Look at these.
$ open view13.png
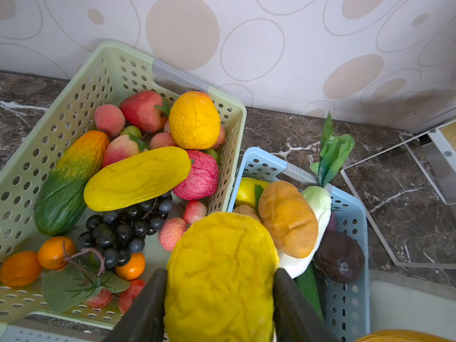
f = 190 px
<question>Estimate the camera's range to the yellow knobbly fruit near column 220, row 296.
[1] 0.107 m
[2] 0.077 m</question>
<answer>[2]</answer>
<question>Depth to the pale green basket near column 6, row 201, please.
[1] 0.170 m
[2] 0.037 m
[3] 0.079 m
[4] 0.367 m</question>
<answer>[1]</answer>
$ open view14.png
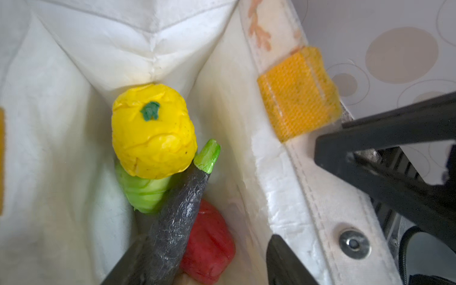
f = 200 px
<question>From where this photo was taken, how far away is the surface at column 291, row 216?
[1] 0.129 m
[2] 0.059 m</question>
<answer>[1]</answer>
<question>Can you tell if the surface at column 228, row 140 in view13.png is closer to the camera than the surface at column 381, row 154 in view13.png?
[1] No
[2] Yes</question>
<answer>[2]</answer>
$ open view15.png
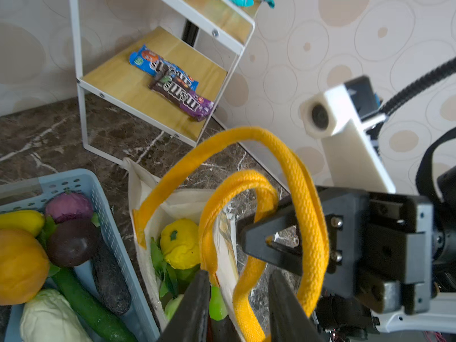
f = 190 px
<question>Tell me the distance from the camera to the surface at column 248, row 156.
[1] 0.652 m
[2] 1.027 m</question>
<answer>[1]</answer>
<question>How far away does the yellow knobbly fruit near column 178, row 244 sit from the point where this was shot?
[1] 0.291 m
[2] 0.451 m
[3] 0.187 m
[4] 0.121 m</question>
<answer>[1]</answer>
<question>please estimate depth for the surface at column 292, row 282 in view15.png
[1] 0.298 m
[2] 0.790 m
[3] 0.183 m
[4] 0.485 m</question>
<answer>[4]</answer>
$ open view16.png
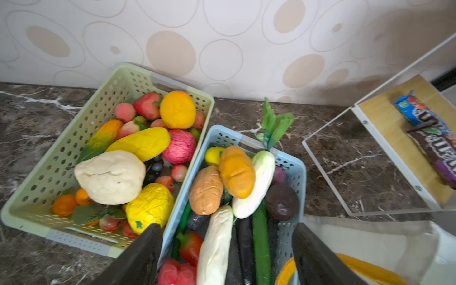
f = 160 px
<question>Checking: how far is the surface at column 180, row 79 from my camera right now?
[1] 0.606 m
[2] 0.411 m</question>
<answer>[2]</answer>
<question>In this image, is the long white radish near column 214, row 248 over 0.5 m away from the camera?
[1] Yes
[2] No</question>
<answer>[2]</answer>
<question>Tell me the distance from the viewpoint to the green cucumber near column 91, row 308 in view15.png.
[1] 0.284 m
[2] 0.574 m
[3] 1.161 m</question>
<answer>[1]</answer>
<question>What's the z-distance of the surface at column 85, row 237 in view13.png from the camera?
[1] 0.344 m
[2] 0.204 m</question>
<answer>[2]</answer>
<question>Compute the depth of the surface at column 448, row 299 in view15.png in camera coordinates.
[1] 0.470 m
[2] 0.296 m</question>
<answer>[2]</answer>
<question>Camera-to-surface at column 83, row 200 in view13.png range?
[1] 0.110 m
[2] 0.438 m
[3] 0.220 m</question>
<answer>[3]</answer>
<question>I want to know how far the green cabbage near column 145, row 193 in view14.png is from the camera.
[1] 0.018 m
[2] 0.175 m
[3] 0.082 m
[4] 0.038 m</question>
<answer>[2]</answer>
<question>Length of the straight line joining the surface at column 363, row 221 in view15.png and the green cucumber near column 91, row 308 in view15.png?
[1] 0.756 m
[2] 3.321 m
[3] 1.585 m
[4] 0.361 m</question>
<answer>[4]</answer>
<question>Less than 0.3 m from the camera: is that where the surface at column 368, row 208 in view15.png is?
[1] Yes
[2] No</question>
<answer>[1]</answer>
